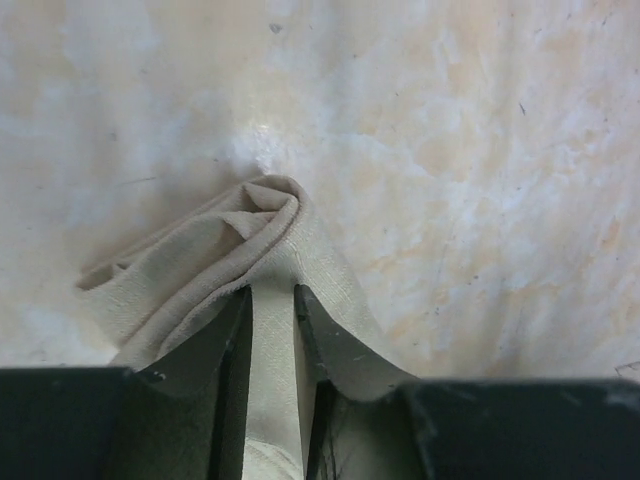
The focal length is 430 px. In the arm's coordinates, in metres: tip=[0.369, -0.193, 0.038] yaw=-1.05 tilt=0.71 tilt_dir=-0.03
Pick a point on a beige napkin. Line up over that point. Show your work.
Beige napkin: pixel (252, 240)
Going straight down, the gripper lands at: (268, 292)
Gap right in the image ≈ -0.005 m
Gap up in the image ≈ 0.019 m
Image right, in the arm's axes = (cos(yaw), sin(yaw)) = (cos(-1.05), sin(-1.05)) = (0.498, -0.867)
Image up, in the arm's axes = (-sin(yaw), cos(yaw)) = (0.867, 0.498)
Move = gap right · image right + gap up · image up = -0.005 · (0.498, -0.867) + 0.019 · (0.867, 0.498) = (0.014, 0.014) m
Target = tip + move = (0.369, -0.193) + (0.014, 0.014) = (0.383, -0.179) m
Length of the move = √(0.014² + 0.014²) = 0.01980 m
Lined up to begin with (within 0.02 m)? 0.01980 < 0.02, so yes
